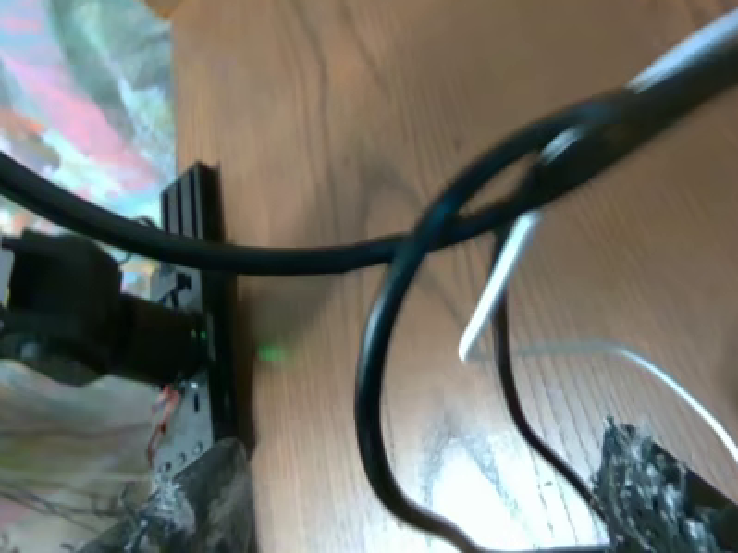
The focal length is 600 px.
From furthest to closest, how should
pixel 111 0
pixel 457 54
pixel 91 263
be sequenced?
pixel 111 0 → pixel 457 54 → pixel 91 263

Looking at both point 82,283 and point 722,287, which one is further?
point 82,283

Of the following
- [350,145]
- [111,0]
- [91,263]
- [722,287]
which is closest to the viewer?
[722,287]

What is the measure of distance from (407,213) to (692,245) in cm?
19.2

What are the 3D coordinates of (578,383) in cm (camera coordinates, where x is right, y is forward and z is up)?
(10.9, 30.4, -5.6)

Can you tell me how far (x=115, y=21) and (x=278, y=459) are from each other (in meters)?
0.713

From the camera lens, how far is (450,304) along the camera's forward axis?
0.374 m

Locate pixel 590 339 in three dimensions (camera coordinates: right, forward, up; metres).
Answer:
(0.117, 0.308, -0.033)

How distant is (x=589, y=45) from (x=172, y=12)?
2.158ft

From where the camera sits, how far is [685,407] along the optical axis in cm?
26.8

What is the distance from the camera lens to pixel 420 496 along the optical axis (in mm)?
342

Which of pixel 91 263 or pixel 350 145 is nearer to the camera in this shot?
pixel 91 263

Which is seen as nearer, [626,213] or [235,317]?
[626,213]

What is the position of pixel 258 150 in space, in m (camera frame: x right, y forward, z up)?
(-0.104, 0.578, 0.119)

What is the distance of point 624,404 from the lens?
28.6cm

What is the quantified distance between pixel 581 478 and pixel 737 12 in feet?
0.867

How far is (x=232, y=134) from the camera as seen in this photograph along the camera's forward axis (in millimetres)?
620

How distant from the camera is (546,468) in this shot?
0.300 metres

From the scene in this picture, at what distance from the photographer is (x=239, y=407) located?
0.468m

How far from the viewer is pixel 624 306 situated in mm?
302

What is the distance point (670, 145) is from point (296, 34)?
41.3 centimetres

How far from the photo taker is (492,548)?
0.304 meters

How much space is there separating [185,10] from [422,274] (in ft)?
2.012
